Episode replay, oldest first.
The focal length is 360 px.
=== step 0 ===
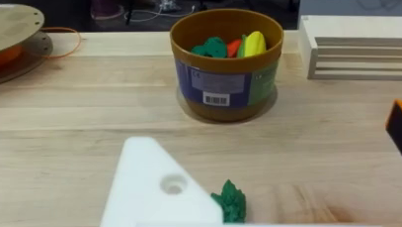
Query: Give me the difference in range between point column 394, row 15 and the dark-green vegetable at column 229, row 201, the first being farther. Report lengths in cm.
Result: 104.6
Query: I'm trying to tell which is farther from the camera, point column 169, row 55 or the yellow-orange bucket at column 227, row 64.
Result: point column 169, row 55
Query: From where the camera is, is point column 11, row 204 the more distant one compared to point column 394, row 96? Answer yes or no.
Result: no
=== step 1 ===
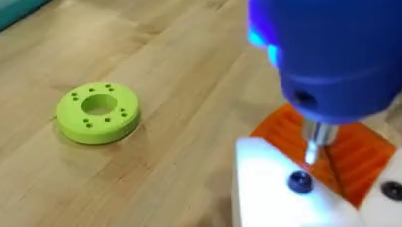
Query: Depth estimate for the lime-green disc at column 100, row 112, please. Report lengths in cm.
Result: 42.0
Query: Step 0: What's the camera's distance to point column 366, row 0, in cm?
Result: 150.0
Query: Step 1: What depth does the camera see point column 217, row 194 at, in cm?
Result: 34.7
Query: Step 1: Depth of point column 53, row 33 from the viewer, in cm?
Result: 55.9
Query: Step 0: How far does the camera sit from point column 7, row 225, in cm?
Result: 35.3
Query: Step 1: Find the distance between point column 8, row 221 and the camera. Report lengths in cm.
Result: 31.6
